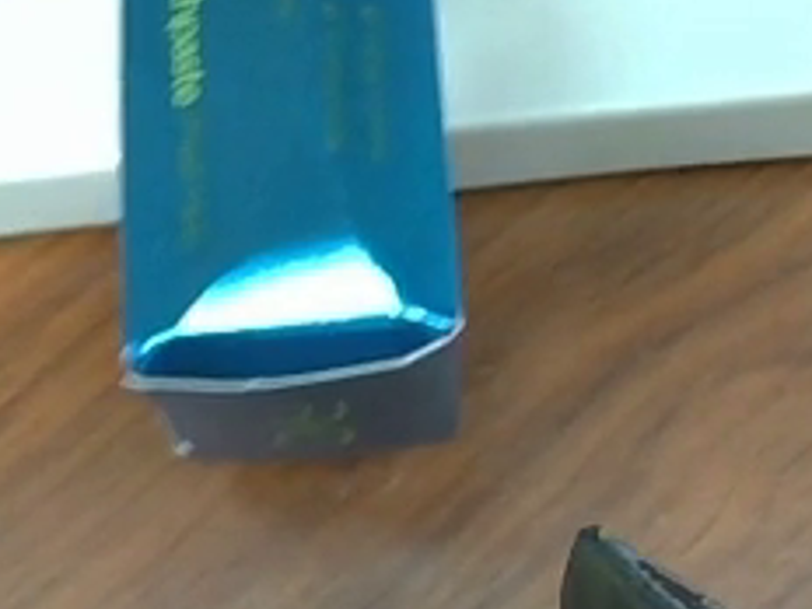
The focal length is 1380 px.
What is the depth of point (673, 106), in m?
0.210
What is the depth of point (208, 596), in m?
0.226
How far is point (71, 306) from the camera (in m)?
0.241
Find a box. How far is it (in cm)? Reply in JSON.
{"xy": [288, 204], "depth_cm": 15.7}
